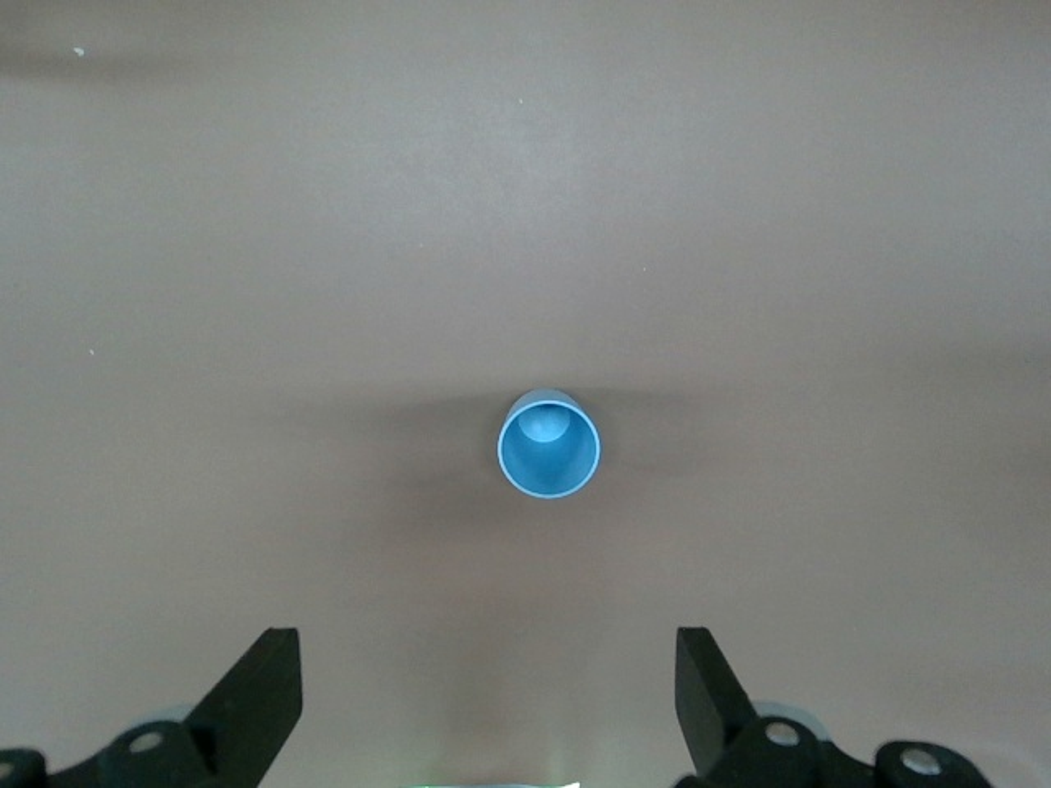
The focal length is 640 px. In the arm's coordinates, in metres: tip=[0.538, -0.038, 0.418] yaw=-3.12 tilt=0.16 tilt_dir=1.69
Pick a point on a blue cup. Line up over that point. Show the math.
Blue cup: pixel (549, 447)
Going straight down, the gripper lands at: (510, 354)
Gap right in the picture: about 0.033 m
Gap up in the picture: about -0.084 m
Picture right, in the arm's axes = (cos(yaw), sin(yaw)) = (cos(-3.12), sin(-3.12)) = (-1.000, -0.022)
Picture up, in the arm's axes = (-sin(yaw), cos(yaw)) = (0.022, -1.000)
Move = gap right * picture right + gap up * picture up = 0.033 * (-1.000, -0.022) + (-0.084) * (0.022, -1.000) = (-0.035, 0.083) m
Target = tip + move = (0.538, -0.038) + (-0.035, 0.083) = (0.503, 0.045) m
Length of the move = sqrt((-0.035)^2 + 0.083^2) = 0.090 m
Lined up before moving (within 0.02 m)? 0.090 >= 0.02, so no
